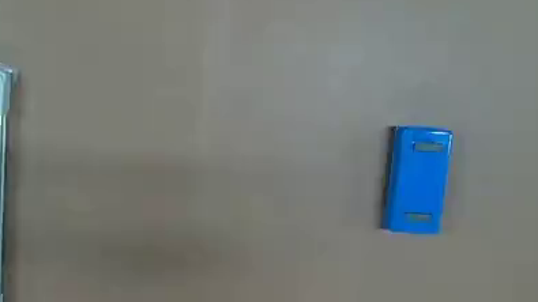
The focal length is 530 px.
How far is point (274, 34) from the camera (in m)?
0.548
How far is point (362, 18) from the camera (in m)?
0.542
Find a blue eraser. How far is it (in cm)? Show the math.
Position in the image: (422, 148)
Opposite edges: (410, 233), (424, 127)
Size in the image = √((424 − 410)² + (233 − 127)²) = 107 px
Actual size ≈ 10.9 cm
Depth = focal length × actual size ÷ size in the image = 530 × 10.9 ÷ 107 = 54.0 cm
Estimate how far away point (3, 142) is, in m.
0.565
